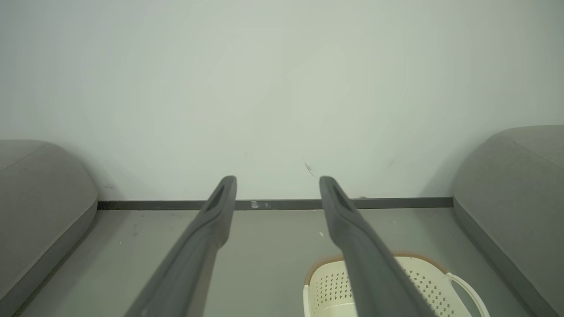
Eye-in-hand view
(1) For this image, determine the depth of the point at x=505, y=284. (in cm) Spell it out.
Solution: Forty-nine centimetres
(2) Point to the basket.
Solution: x=326, y=286
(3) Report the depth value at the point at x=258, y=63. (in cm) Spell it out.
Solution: Fifty-four centimetres
